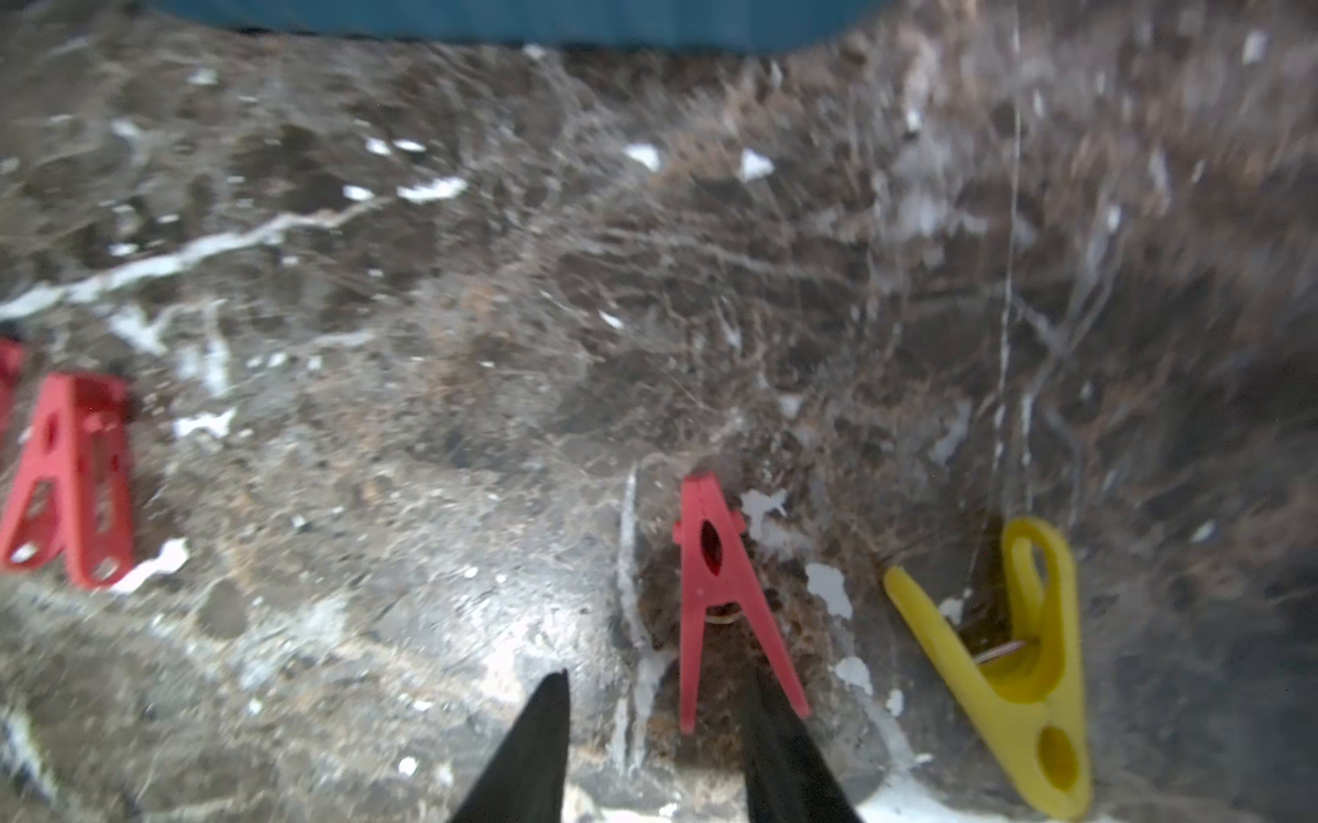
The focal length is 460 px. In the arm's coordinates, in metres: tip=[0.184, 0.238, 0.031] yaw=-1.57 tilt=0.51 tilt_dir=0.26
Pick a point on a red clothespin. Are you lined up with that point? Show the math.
Red clothespin: pixel (706, 570)
Where the gripper would land: (667, 638)
Offset right in the picture: about 0.011 m
Offset up in the picture: about 0.020 m
Picture right, in the arm's axes = (cos(yaw), sin(yaw)) = (cos(-1.57), sin(-1.57)) = (0.001, -1.000)
Picture up, in the arm's axes = (-sin(yaw), cos(yaw)) = (1.000, 0.001)
Move = offset right * picture right + offset up * picture up = 0.011 * (0.001, -1.000) + 0.020 * (1.000, 0.001) = (0.020, -0.011) m
Target = tip + move = (0.184, 0.238) + (0.020, -0.011) = (0.204, 0.227) m
Length of the move = sqrt(0.020^2 + (-0.011)^2) = 0.023 m
Lined up (within 0.02 m)? 0.023 >= 0.02, so no
